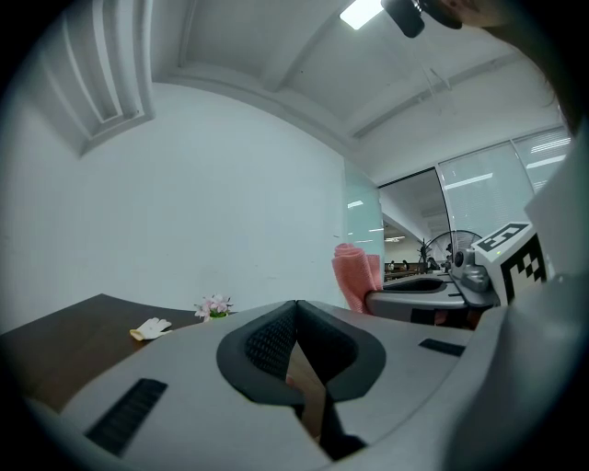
**Question:** How much farther away does pixel column 169, row 256 sit than pixel column 214, row 298 (cm)? No need to be exact.
**Answer:** approx. 13 centimetres

**Question:** How much farther away does pixel column 190, row 214 sit than pixel column 354, row 259 (cm)? No need to be exact.
**Answer:** approx. 65 centimetres

**Question:** How much farther away does pixel column 356, row 220 sit than pixel column 285, row 278 (cm)? No need to be exact.
**Answer:** approx. 65 centimetres

**Question:** Tell me the distance from the viewpoint to pixel column 221, row 137. Report lengths in cm. No need to be exact.
**Answer:** approx. 95 centimetres

**Question:** How far from pixel column 190, row 214 is pixel column 221, row 137 (cm)? No need to be exact.
**Answer:** approx. 71 centimetres

**Question:** Find the distance between pixel column 214, row 298 and pixel column 354, row 259. Report lengths in cm. No need to be exact.
**Answer:** approx. 66 centimetres

